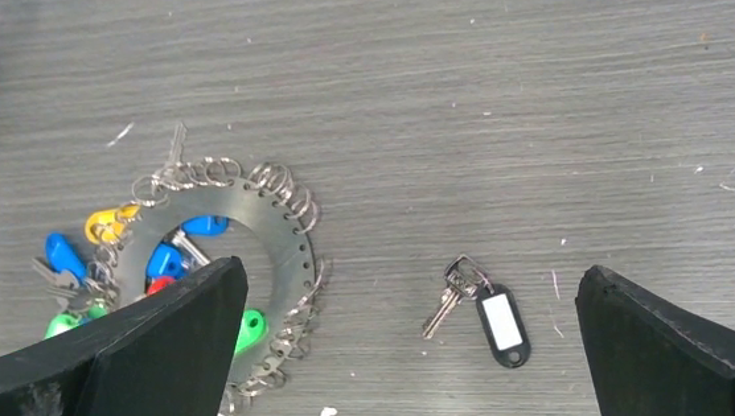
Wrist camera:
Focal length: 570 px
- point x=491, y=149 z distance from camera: 34.4 centimeters
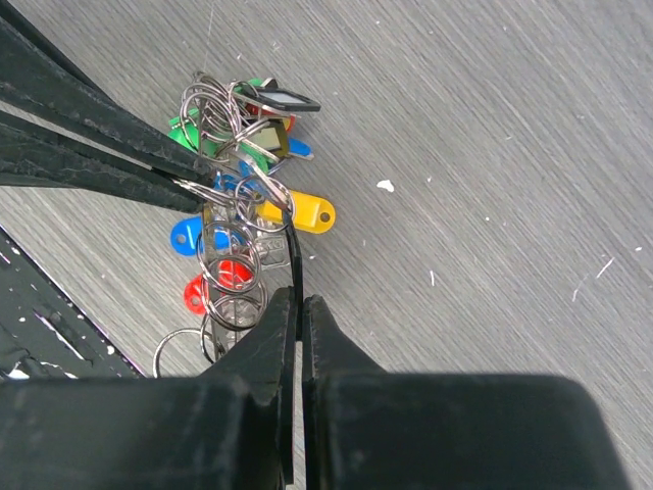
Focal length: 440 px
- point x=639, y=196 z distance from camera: 28.9 centimeters
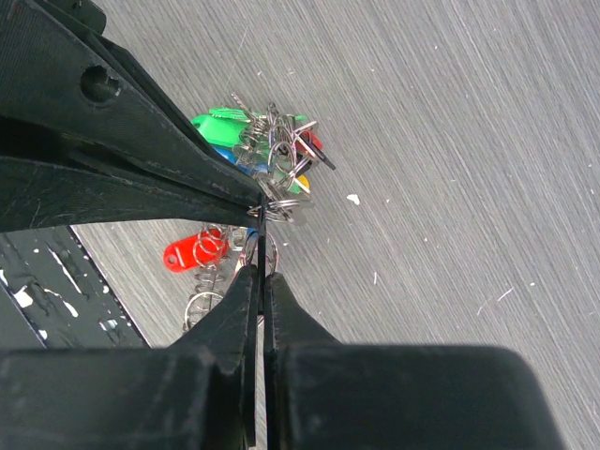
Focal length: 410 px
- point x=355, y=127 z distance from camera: 31.2 centimeters
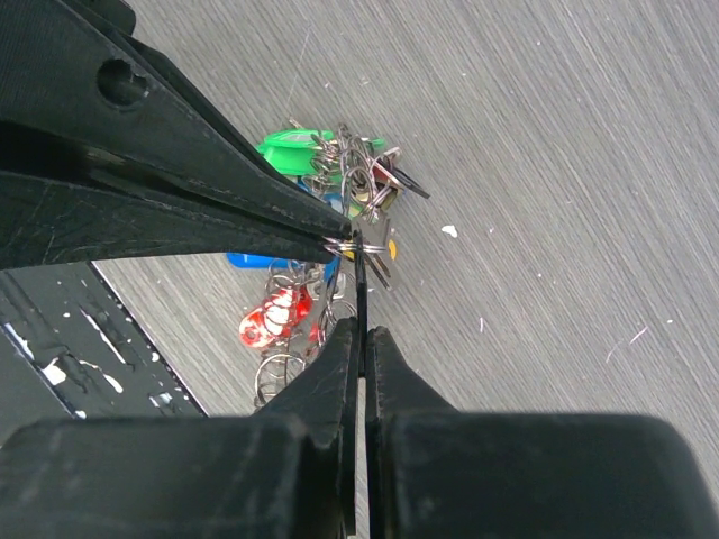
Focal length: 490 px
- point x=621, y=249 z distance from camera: 32.2 centimeters
